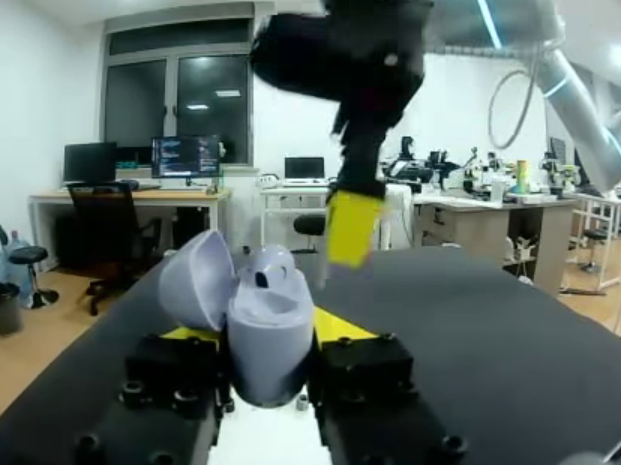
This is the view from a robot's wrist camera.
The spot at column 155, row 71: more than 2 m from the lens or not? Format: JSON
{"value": true}
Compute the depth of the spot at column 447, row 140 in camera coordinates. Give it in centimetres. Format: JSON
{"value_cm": 267}
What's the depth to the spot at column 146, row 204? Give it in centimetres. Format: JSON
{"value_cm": 191}
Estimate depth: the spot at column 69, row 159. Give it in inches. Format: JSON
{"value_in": 82}
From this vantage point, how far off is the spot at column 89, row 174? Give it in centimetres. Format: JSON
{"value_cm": 216}
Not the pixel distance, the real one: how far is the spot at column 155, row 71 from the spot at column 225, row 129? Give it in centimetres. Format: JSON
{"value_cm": 100}
